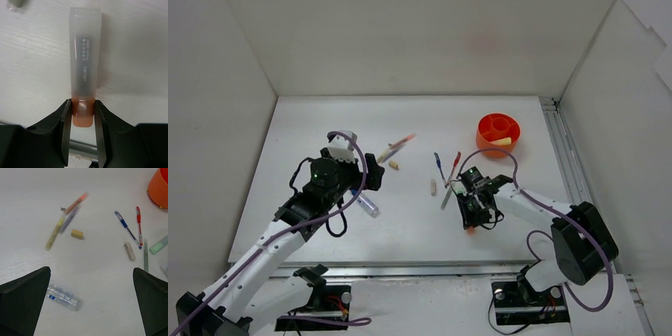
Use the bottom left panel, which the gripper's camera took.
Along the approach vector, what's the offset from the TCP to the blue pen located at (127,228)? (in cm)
27 centimetres
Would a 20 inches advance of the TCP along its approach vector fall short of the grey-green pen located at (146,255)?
No
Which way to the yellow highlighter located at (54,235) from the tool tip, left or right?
Left
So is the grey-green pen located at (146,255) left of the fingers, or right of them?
Right
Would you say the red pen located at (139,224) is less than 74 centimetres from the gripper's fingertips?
Yes
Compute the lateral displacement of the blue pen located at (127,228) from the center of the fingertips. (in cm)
Right: 11 centimetres
